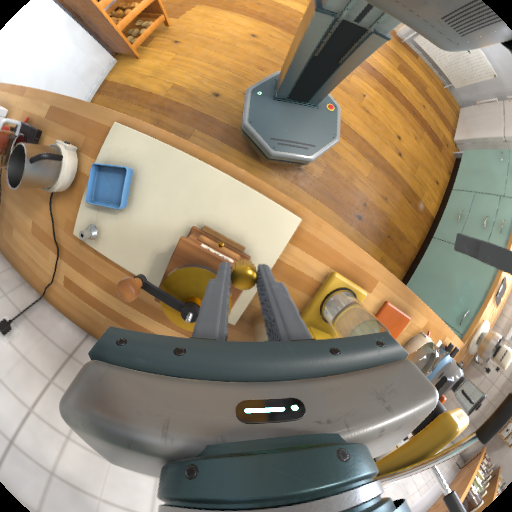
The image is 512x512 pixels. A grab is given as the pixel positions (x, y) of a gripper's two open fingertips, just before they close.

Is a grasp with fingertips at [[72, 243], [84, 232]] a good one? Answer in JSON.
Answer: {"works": false, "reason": "misses"}

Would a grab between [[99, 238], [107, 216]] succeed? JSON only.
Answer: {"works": false, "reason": "misses"}

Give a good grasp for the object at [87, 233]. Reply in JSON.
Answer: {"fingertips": [[86, 221], [98, 240]]}

